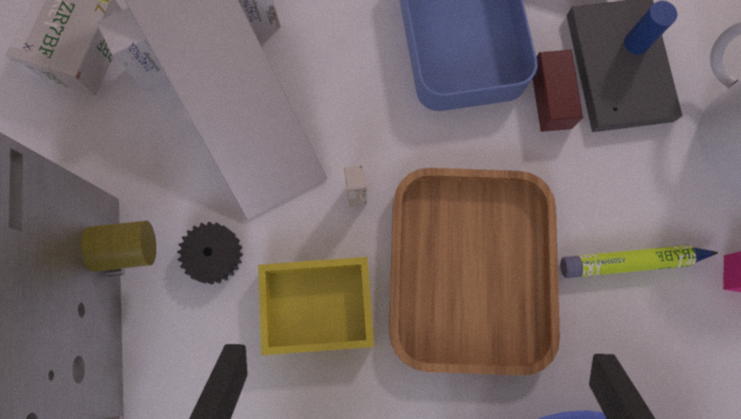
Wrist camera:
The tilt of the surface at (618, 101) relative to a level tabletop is 0 deg.
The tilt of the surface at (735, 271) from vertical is 0 deg.
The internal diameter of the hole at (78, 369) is 1.9 cm.
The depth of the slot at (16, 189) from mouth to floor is 0.5 cm.
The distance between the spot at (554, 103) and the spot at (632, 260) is 14.3 cm.
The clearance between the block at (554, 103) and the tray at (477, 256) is 4.5 cm.
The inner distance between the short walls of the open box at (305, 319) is 7.6 cm.
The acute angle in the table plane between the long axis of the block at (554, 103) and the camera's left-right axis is 85 deg.
